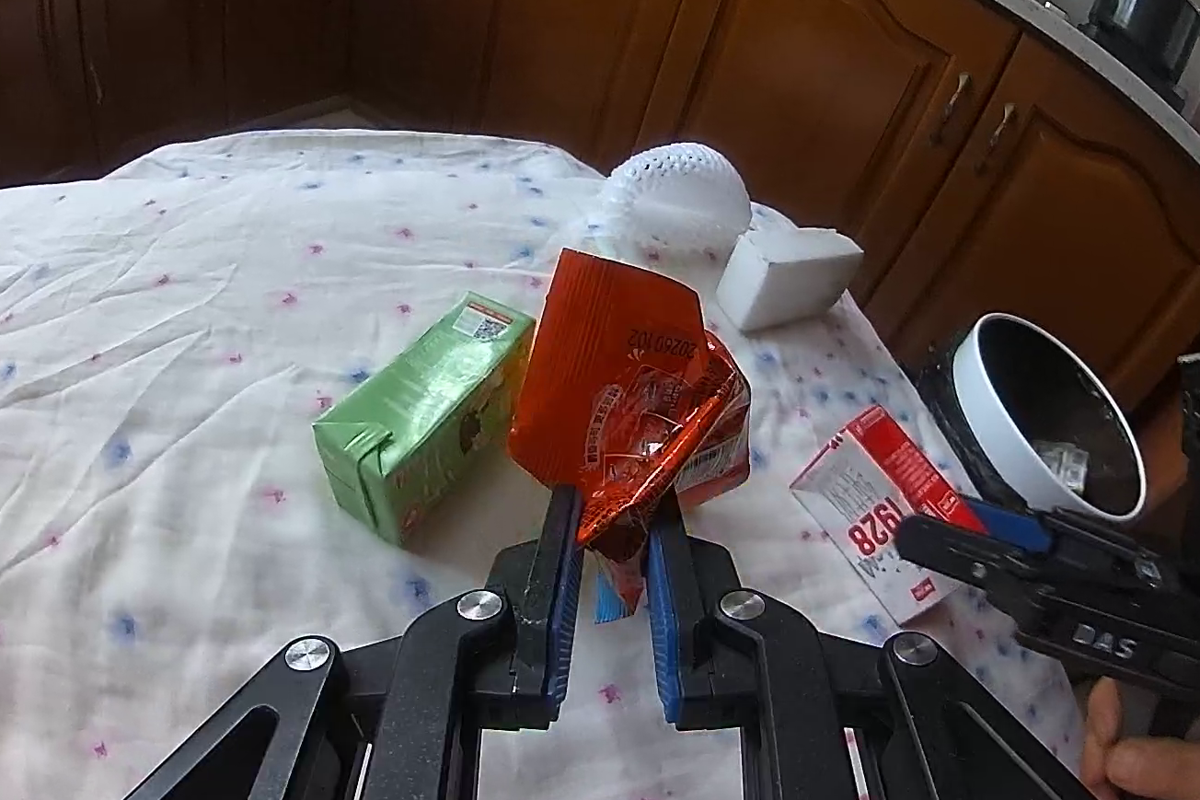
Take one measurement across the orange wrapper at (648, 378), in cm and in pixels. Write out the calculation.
True size ≈ 5.9 cm
Endpoints: (600, 555), (675, 282)
Size in pixels = √((675 − 600)² + (555 − 282)²) = 283 px
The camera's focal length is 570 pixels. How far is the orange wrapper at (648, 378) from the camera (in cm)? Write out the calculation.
Distance = focal length × true size / size in pixels = 570 × 5.9 / 283 = 11.9 cm
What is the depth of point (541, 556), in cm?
8.8
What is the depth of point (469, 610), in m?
0.072
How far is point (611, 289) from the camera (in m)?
0.120
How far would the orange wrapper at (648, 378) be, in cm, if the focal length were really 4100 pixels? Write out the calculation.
Distance = focal length × true size / size in pixels = 4100 × 5.9 / 283 = 85.5 cm
